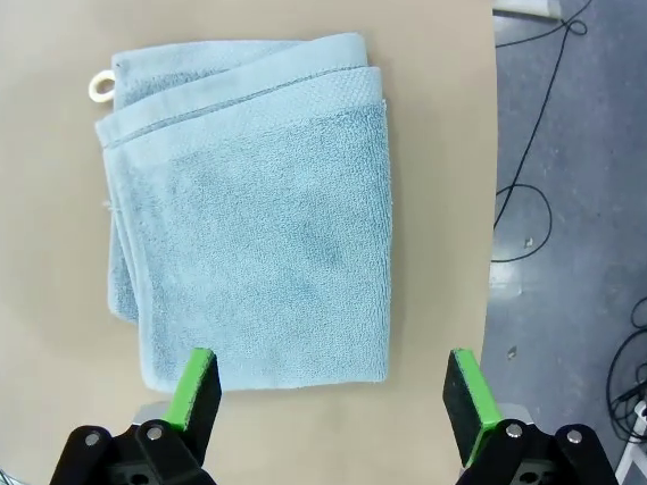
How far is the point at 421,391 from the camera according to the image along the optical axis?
0.246m

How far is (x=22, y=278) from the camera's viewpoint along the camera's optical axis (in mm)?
272

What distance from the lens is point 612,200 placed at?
102.1 cm

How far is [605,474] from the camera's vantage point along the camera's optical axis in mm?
67

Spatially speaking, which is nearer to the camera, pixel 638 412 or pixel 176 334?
pixel 176 334

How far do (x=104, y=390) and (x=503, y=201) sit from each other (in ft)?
3.500

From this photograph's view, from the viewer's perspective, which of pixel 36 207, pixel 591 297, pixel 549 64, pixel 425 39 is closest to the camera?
pixel 425 39

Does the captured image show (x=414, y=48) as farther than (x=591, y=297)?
No

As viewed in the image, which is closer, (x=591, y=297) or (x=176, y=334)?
(x=176, y=334)

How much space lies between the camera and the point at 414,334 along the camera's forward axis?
0.788 feet

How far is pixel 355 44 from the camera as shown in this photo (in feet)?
0.664

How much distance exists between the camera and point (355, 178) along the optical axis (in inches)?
8.01

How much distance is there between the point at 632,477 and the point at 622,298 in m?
0.920

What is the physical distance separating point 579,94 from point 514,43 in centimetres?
24.5

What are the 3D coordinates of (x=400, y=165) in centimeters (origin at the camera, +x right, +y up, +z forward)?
(4.3, 4.3, 22.5)

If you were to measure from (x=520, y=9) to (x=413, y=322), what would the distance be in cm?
111.9

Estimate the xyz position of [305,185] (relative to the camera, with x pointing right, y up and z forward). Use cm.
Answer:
(-0.9, 2.9, 21.2)

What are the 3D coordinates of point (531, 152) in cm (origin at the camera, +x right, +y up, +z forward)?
(58.5, 25.3, 103.8)

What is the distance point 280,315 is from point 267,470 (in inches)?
5.59

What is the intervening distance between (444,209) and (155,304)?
0.177m

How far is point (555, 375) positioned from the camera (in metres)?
1.127

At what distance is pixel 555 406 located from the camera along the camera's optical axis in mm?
1140

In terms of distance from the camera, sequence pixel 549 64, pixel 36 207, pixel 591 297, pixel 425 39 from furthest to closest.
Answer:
pixel 591 297
pixel 549 64
pixel 36 207
pixel 425 39
